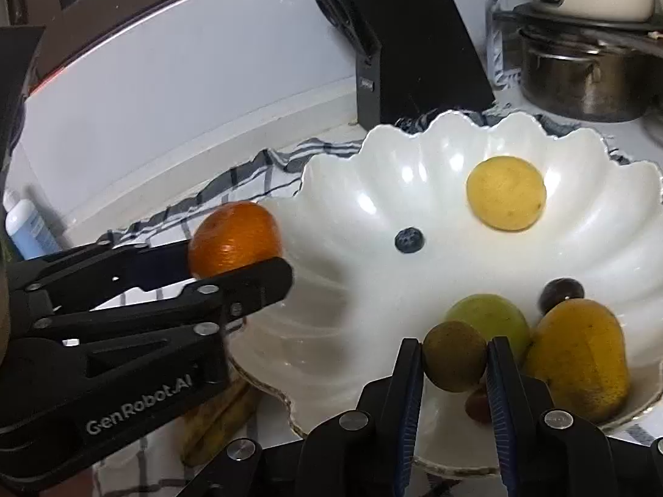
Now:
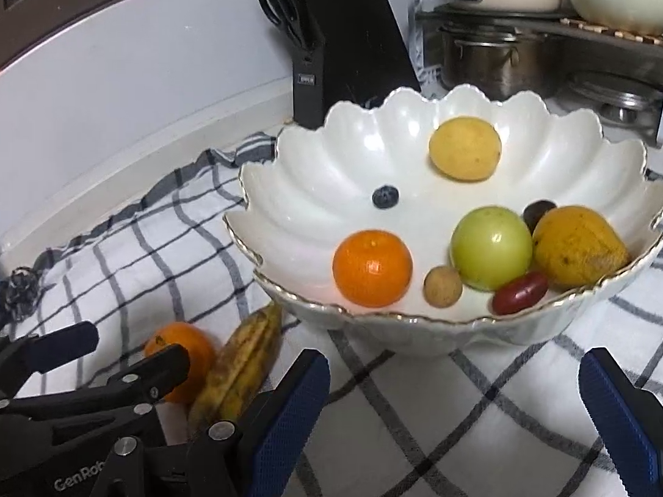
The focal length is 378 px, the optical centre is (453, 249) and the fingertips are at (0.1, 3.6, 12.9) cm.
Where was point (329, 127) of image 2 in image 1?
[363, 155]
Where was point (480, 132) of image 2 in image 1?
[518, 180]
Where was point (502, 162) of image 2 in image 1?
[546, 212]
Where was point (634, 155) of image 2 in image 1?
out of view
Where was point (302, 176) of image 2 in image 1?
[326, 208]
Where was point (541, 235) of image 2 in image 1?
[539, 337]
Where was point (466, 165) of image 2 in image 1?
[499, 217]
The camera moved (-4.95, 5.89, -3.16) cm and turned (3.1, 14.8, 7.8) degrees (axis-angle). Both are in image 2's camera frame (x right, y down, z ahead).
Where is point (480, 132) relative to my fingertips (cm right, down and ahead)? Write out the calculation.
In image 1: (518, 180)
Lens distortion: small
With the camera's turn undone = (518, 180) rotated by (-3.1, -14.8, -7.8) degrees = (411, 200)
Shift in x = 411 - 480 = -69 px
Pixels from centre = 411 - 453 = -42 px
Depth = (focal length · move right - pixels from centre · move ahead) / shift = (378 · (-4.95) - (-42) · (-3.16)) / (-69) = (-1871.1 - 132.72) / (-69) = -2003.82 / (-69) = 29.0 cm
Right of the camera ≈ 2.2 cm
Down from the camera ≈ -9.3 cm
From the fingertips = (right, down, depth) - fingertips = (2.2, -9.3, 29.0) - (0.1, 3.6, 12.9) = (2.1, -12.9, 16.1) cm
Would closing now pinch that exact spot? no
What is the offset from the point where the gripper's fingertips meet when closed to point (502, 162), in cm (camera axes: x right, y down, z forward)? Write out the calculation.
In image 1: (546, 212)
Lens distortion: small
With the camera's turn undone = (546, 212) rotated by (-3.1, -14.8, -7.8) degrees = (442, 228)
Shift in y = 228 - 162 = 66 px
Pixels from centre = 228 - 249 = -21 px
Depth = (focal length · move down - pixels from centre · move ahead) / shift = (378 · 5.89 - (-21) · (-3.16)) / 66 = (2226.42 - 66.36) / 66 = 2160.06 / 66 = 32.7 cm
Right of the camera ≈ 4.3 cm
Down from the camera ≈ -7.8 cm
From the fingertips = (right, down, depth) - fingertips = (4.3, -7.8, 32.7) - (0.1, 3.6, 12.9) = (4.2, -11.4, 19.8) cm
Would closing now pinch that exact spot? no
